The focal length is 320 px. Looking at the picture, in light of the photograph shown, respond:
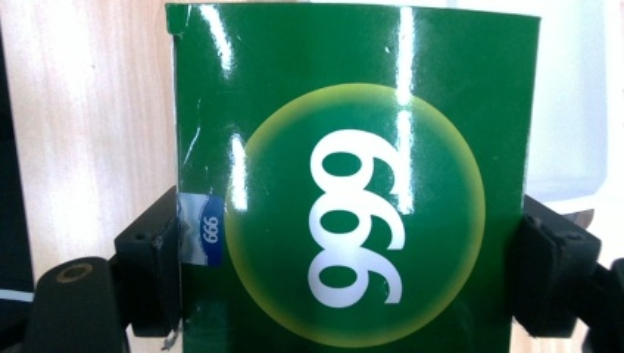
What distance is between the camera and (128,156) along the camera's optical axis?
269mm

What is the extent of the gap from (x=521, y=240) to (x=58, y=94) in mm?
326

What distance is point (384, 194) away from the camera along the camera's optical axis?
70 millimetres

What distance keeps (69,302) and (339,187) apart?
0.175 feet

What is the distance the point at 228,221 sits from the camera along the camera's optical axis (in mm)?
71

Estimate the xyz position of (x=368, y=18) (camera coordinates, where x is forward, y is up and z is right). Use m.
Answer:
(0.065, 0.032, 0.012)

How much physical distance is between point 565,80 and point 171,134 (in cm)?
39.2

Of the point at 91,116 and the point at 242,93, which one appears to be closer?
the point at 242,93

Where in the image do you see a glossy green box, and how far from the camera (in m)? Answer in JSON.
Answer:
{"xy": [353, 183], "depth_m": 0.069}

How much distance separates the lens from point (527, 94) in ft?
0.225

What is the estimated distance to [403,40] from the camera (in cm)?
6.5

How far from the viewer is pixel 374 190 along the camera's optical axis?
0.229 ft

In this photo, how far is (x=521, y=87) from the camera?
6.8 cm

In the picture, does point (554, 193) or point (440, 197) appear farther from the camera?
point (554, 193)

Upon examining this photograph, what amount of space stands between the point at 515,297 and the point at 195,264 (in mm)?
76

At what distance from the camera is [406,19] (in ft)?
0.212

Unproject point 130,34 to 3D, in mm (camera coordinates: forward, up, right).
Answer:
(266, 119, -152)

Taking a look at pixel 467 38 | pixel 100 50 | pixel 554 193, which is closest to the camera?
pixel 467 38
